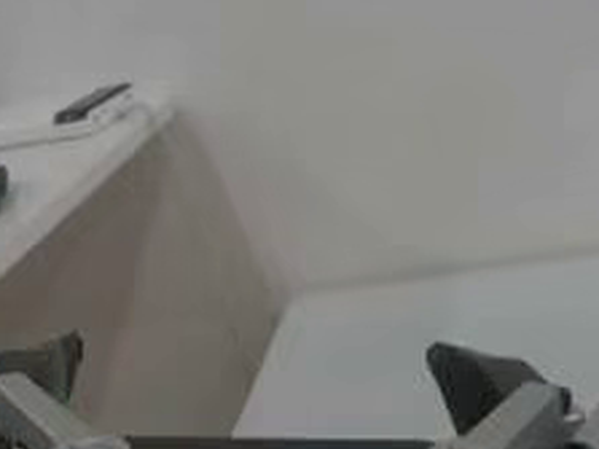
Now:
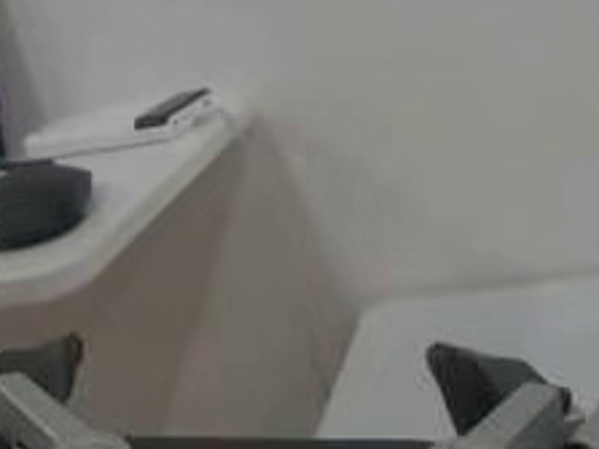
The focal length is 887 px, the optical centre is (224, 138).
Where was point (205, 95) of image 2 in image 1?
[126, 89]
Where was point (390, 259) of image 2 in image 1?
[313, 252]
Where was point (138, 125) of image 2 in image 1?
[58, 119]
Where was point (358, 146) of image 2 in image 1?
[280, 140]
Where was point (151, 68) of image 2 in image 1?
[73, 64]
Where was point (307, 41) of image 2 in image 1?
[228, 36]
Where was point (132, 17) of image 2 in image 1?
[54, 12]
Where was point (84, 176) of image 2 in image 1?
out of view
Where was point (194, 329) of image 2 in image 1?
[120, 325]
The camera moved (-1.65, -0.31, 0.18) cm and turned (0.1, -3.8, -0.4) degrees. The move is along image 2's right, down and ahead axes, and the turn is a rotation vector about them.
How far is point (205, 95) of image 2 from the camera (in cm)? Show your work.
Match in image 1: (126, 89)
Lens distortion: small
Corrected for the turn = (126, 89) rotated by (-0.1, 3.8, 0.4) degrees = (186, 90)
Parallax in x = 186 - 205 = -19 px
Pixels from centre = 186 - 224 = -38 px
Depth = (focal length × move right - pixels from centre × move ahead) / parallax = (887 × (-1.65) - (-38) × 0.18) / (-19) = (-1463.55 - (-6.84)) / (-19) = -1456.71 / (-19) = 76.7 cm
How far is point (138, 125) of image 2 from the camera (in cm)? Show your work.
Match in image 1: (58, 119)
Lens distortion: small
Corrected for the turn = (58, 119) rotated by (-0.1, 3.8, 0.4) degrees = (118, 120)
Parallax in x = 118 - 138 = -20 px
Pixels from centre = 118 - 224 = -106 px
Depth = (focal length × move right - pixels from centre × move ahead) / parallax = (887 × (-1.65) - (-106) × 0.18) / (-20) = (-1463.55 - (-19.08)) / (-20) = -1444.47 / (-20) = 72.2 cm
